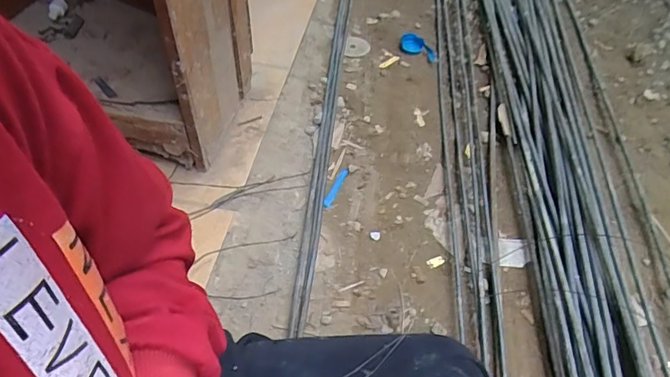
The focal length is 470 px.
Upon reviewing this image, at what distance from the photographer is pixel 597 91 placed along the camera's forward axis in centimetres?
102.6

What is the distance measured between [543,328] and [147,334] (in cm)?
59.2

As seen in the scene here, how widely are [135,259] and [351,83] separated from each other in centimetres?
84.0

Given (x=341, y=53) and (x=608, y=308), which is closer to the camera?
(x=608, y=308)

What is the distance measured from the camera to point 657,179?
89.2 cm

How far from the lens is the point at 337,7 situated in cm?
136.3

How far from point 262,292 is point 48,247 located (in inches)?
20.83

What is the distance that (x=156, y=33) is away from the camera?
92.4 cm

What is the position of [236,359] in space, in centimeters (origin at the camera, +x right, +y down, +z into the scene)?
(-9.3, 16.2, 44.5)

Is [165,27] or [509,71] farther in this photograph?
[509,71]

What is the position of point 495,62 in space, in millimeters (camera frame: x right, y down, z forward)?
(367, -288, 1068)

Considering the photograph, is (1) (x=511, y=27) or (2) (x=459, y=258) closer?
(2) (x=459, y=258)

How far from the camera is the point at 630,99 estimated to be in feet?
3.349

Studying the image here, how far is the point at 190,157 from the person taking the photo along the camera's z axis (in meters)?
0.770

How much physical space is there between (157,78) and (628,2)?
45.73 inches

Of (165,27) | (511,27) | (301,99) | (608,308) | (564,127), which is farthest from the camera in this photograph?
(511,27)

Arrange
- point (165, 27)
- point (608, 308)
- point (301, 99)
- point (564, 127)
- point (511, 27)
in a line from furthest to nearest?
1. point (511, 27)
2. point (301, 99)
3. point (564, 127)
4. point (608, 308)
5. point (165, 27)

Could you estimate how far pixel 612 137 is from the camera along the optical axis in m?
0.960

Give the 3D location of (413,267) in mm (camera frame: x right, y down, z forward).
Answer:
(127, 127, 754)

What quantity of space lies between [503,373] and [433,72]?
684 mm

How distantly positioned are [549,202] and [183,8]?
65.5 centimetres

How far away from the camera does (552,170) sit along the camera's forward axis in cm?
83.8

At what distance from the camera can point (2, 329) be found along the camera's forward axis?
0.174 m
